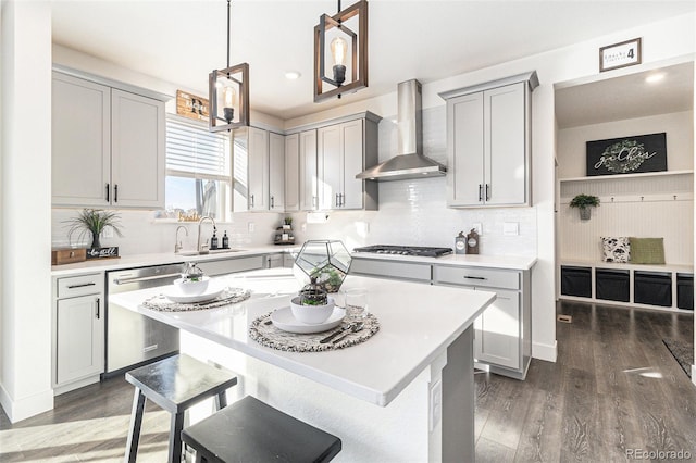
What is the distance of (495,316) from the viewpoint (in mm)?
2844

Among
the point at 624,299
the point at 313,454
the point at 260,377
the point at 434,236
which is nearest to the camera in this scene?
the point at 313,454

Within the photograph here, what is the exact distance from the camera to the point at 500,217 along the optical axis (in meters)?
3.37

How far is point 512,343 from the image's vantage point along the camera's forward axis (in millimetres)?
2764

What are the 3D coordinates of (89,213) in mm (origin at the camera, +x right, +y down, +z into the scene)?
(-2271, -158, 3061)

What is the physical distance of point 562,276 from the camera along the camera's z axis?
17.9 feet

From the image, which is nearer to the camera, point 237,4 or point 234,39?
point 237,4

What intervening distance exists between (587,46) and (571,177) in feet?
10.2

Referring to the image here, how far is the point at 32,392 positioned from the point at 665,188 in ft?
24.0

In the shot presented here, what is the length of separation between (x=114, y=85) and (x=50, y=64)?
62 centimetres

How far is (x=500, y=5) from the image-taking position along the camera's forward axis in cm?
242

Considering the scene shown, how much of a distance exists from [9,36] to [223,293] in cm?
234

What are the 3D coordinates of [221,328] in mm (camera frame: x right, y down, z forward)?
(-407, 312, 1117)

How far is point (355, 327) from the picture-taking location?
1.09 metres

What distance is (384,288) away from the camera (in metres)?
1.77

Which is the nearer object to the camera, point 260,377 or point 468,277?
point 260,377

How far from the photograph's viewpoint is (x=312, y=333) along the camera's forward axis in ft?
3.47

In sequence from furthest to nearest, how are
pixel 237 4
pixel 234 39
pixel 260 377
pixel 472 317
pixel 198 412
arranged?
pixel 234 39, pixel 237 4, pixel 198 412, pixel 260 377, pixel 472 317

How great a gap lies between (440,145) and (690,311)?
4.00 meters

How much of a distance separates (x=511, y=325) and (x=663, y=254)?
3875mm

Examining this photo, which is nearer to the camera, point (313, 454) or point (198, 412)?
point (313, 454)

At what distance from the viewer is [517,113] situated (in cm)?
296

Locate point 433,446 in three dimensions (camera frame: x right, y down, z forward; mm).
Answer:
(263, 662, 1073)
